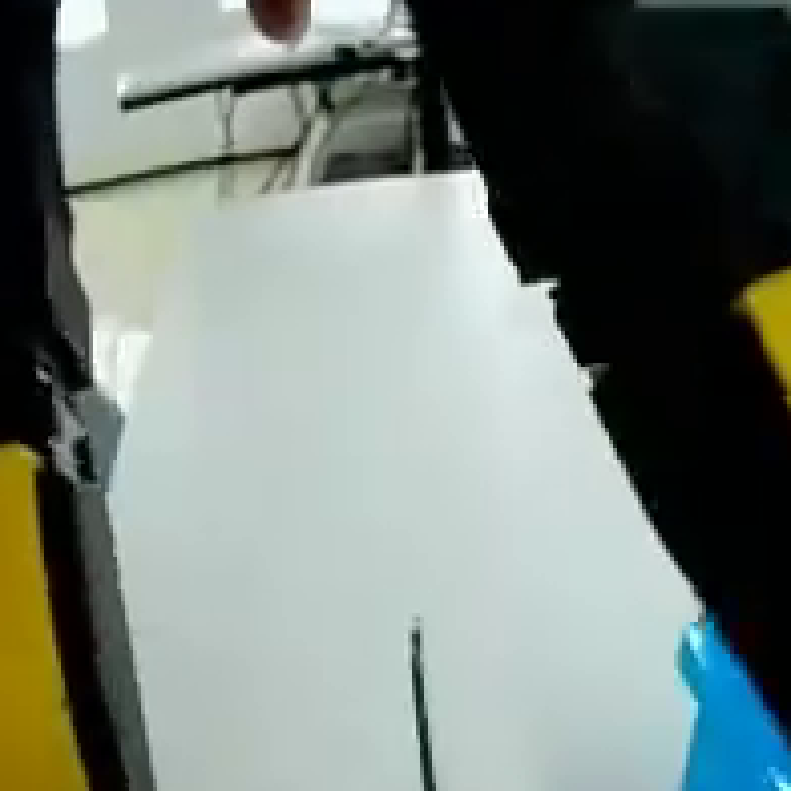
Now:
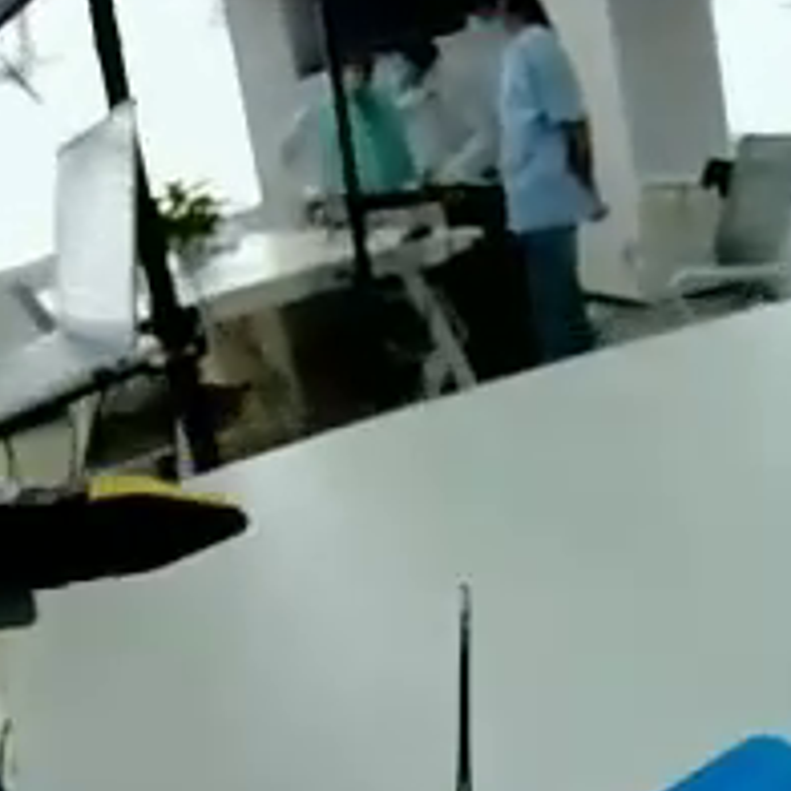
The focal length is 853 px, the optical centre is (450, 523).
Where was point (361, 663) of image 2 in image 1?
[564, 358]
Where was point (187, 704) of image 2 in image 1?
[352, 356]
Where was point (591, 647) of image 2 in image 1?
out of view
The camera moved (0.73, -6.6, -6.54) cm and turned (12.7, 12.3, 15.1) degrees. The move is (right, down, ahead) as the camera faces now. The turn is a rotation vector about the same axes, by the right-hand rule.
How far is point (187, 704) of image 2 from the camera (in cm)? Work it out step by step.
Match in image 1: (352, 356)
Lens distortion: too large to triangulate
Depth by eye ~ 43.9 cm
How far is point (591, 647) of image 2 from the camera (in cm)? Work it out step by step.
Match in image 1: out of view, so can't triangulate
Depth by eye ~ 43.5 cm
